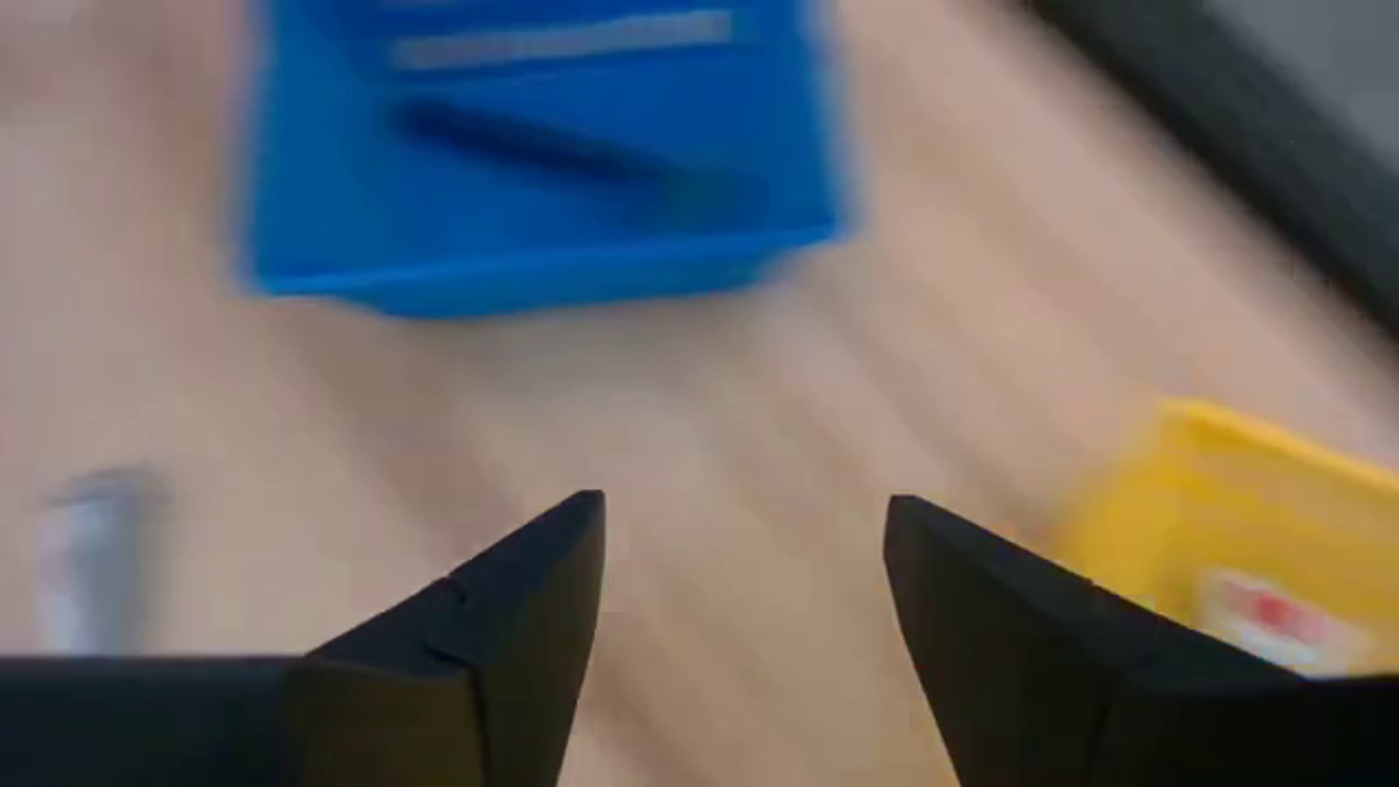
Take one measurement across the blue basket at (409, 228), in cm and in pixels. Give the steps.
Actual size: about 14.9 cm
Edge pixels: (250, 158), (829, 158)
Size in pixels = 829 - 250 = 579 px
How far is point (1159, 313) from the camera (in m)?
0.228
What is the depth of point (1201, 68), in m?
0.230
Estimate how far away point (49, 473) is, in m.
0.223
